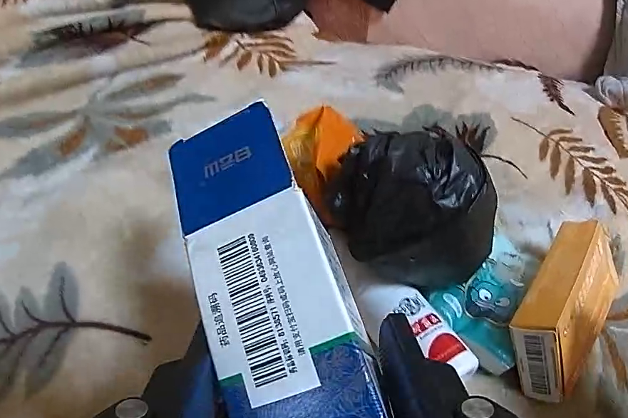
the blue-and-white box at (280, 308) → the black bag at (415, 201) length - 7.8 centimetres
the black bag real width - 6.7 centimetres
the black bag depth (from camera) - 15.5 centimetres
